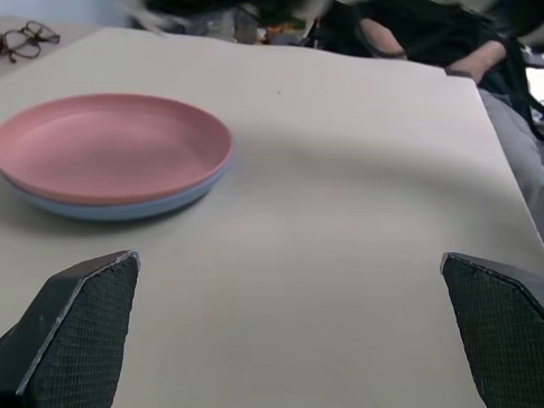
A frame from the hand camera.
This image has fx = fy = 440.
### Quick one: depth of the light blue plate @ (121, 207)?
Roughly 29.1 centimetres.

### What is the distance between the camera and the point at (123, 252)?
Roughly 9.6 centimetres.

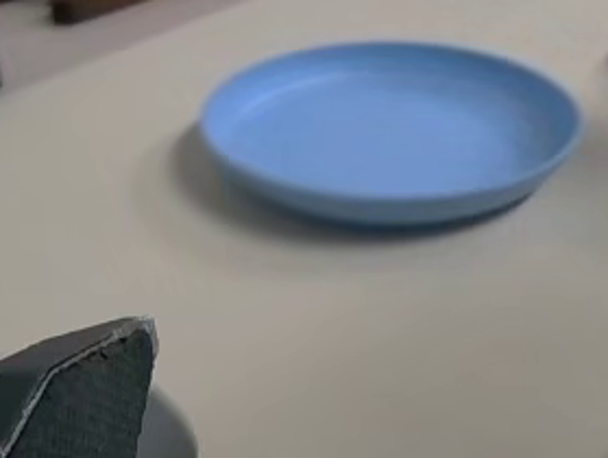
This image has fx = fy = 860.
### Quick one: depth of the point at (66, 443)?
Roughly 7.8 centimetres.

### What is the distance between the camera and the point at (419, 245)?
Roughly 35.9 centimetres.

